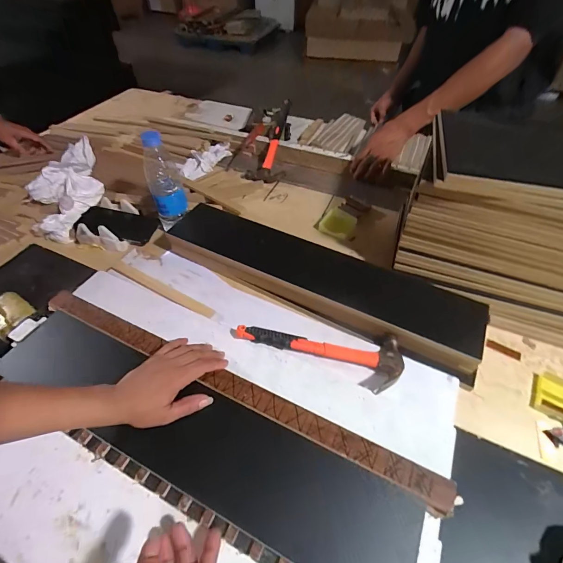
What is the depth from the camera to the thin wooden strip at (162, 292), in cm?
58.7
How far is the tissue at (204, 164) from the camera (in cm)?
86.1
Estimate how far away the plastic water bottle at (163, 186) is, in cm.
64.4
